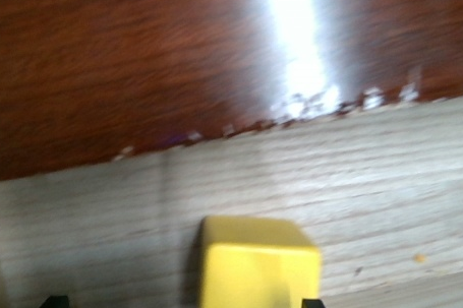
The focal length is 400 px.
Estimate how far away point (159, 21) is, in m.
0.116
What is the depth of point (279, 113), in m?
0.121
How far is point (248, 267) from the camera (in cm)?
16.6
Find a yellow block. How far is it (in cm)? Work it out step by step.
Pixel: (261, 262)
Edge pixels: (202, 283), (317, 288)
Size in pixels = sqrt((317 - 202)^2 + (288 - 283)^2) = 115 px
Real size: about 4.9 cm
Distance from the camera = focal length * real size / size in pixels = 400 * 4.9 / 115 = 17.0 cm
